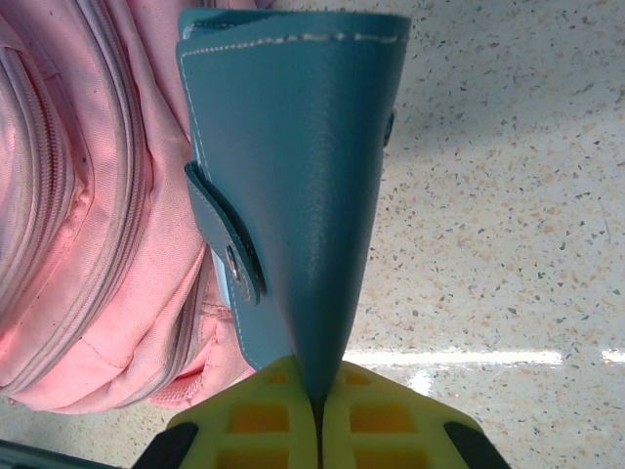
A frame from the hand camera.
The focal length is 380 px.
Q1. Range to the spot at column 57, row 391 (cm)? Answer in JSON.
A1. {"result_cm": 24.3}

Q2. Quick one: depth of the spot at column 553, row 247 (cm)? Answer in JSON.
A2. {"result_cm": 18.1}

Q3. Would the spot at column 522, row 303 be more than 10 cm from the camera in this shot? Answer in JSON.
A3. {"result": true}

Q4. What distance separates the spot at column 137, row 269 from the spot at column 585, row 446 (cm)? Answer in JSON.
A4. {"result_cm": 23.6}

